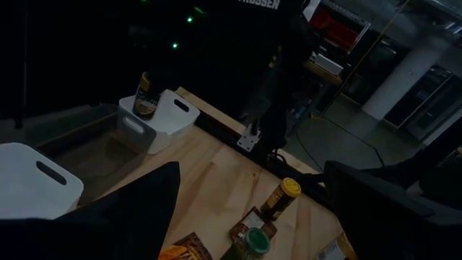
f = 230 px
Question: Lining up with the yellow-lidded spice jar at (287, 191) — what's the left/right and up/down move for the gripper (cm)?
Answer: 11.3 centimeters right, 25.0 centimeters down

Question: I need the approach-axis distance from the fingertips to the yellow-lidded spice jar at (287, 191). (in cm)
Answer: 35.5 centimeters

